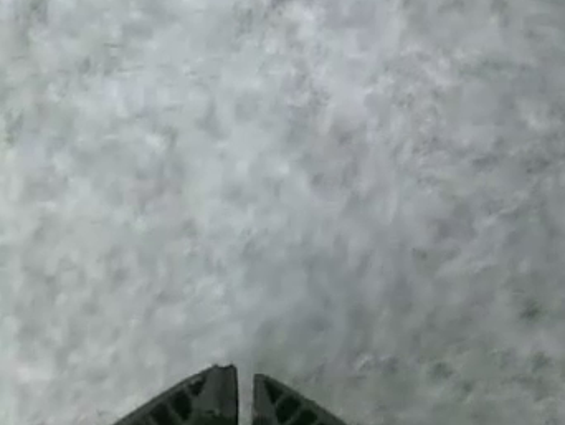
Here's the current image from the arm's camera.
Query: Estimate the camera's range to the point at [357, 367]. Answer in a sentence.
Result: The depth of the point at [357, 367] is 142 millimetres.
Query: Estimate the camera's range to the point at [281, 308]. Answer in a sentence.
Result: The depth of the point at [281, 308] is 146 millimetres.
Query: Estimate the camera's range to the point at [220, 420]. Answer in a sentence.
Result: The depth of the point at [220, 420] is 114 millimetres.
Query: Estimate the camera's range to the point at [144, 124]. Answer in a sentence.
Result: The depth of the point at [144, 124] is 155 millimetres.
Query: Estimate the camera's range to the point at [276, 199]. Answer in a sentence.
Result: The depth of the point at [276, 199] is 150 millimetres.
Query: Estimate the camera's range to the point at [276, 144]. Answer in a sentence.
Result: The depth of the point at [276, 144] is 153 millimetres.
